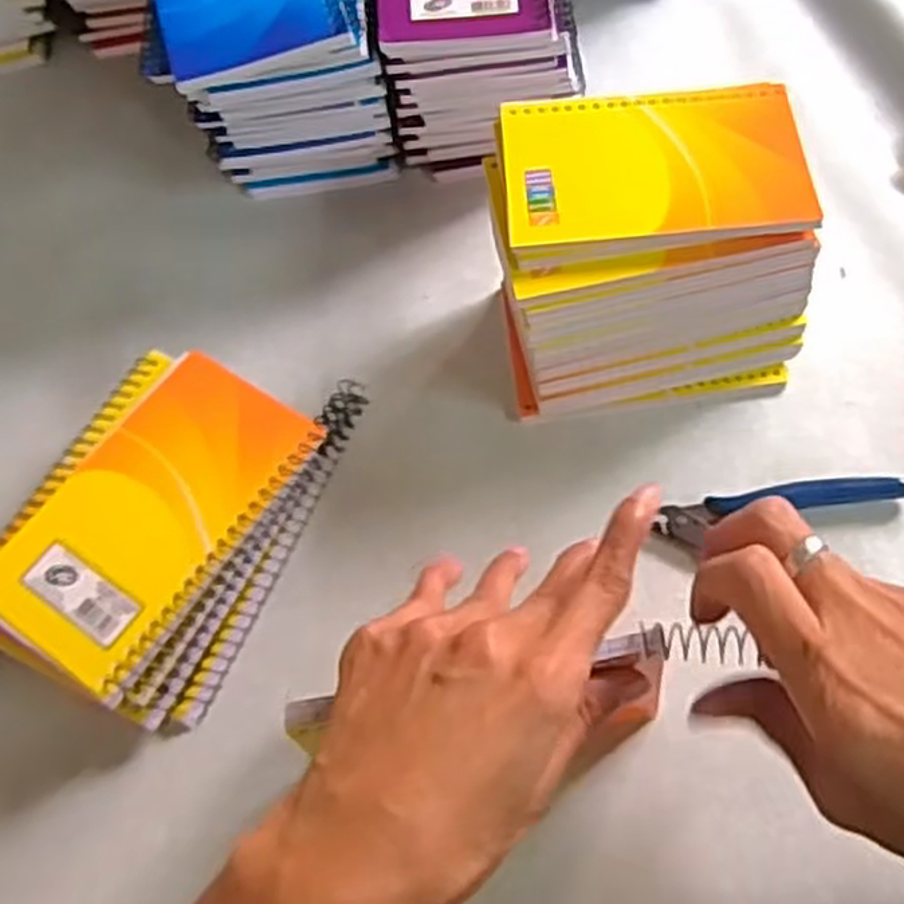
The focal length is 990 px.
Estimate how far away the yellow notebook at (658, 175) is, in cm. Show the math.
Edge pixels: (498, 189), (802, 148)
Actual size ≈ 13.3 cm
Apparent size = √((802 - 498)² + (189 - 148)²) = 307 px
Depth = focal length × actual size / apparent size = 990 × 13.3 / 307 = 42.9 cm
